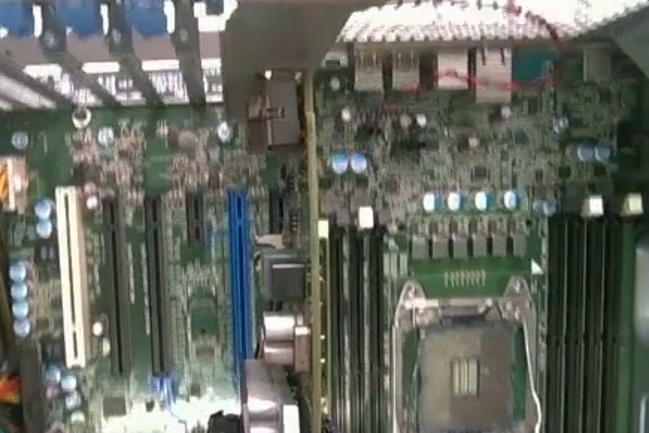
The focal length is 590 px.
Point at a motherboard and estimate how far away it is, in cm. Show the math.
Pixel: (475, 206)
Opposite edges: (10, 273), (629, 293)
Size in the image = √((629 - 10)² + (293 - 273)²) = 619 px
Actual size ≈ 31.7 cm
Distance from the camera = focal length · actual size / size in the image = 590 · 31.7 / 619 = 30.2 cm
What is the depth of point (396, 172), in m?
0.295
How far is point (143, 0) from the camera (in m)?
0.166
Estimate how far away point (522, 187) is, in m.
0.298
